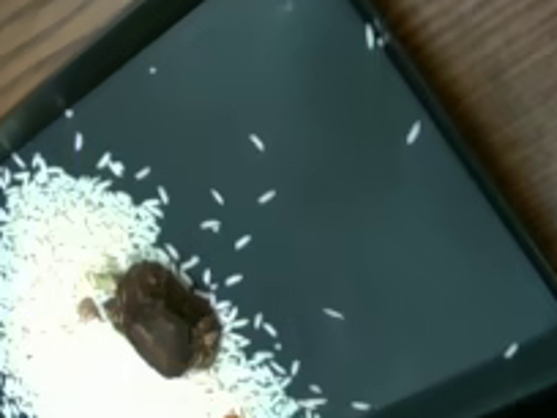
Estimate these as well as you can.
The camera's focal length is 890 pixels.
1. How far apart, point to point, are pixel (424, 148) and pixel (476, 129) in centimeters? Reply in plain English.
Around 1.6 centimetres.
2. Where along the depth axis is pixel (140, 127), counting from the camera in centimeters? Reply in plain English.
Roughly 29.2 centimetres from the viewpoint.
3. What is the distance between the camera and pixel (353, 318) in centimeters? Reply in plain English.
Pixel (353, 318) sits about 30.6 centimetres away.
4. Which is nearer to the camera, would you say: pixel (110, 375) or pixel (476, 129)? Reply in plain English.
Closer: pixel (476, 129)
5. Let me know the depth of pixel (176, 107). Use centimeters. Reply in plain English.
28.8 centimetres or so.
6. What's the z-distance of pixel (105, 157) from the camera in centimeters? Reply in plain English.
It's about 29.8 centimetres away.
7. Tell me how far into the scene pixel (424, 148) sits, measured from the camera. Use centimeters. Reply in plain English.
Somewhere near 28.3 centimetres.
